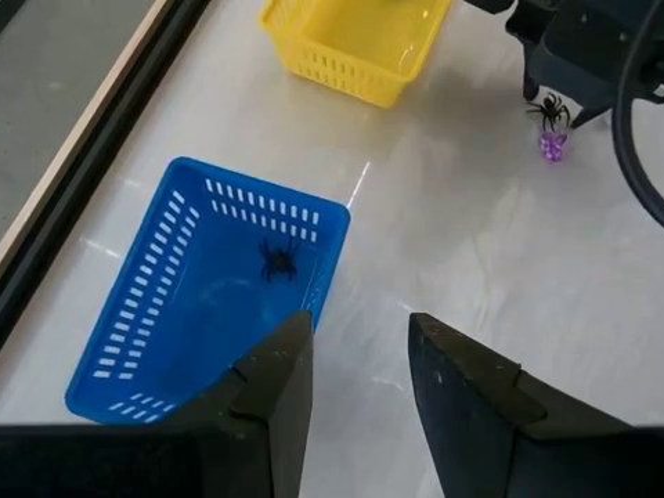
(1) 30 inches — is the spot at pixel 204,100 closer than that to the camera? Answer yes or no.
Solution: yes
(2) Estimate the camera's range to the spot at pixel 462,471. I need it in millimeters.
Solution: approximately 76 millimeters
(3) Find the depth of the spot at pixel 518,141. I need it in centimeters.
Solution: approximately 34.1 centimeters
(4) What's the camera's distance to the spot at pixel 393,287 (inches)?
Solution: approximately 12.2 inches
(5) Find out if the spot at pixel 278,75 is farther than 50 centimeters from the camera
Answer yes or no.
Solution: no
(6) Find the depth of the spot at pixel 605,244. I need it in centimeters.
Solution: approximately 32.1 centimeters
